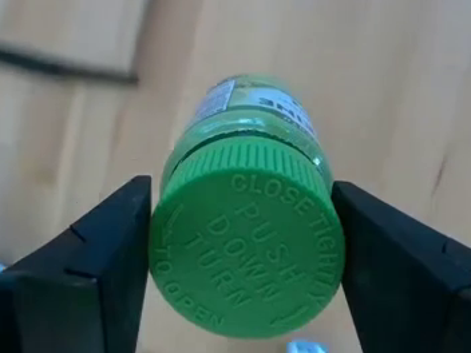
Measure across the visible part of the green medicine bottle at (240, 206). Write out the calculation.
Real size ≈ 3.5 cm
Endpoints: (158, 206), (332, 206)
Size in the image = 332 - 158 = 174 px
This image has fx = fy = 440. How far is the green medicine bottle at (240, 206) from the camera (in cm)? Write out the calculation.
Depth = focal length * real size / size in the image = 440 * 3.5 / 174 = 8.9 cm
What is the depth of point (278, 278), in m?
0.093
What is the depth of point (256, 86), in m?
0.132
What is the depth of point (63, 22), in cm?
34.7
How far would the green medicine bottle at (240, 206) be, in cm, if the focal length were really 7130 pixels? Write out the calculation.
Depth = focal length * real size / size in the image = 7130 * 3.5 / 174 = 143.4 cm
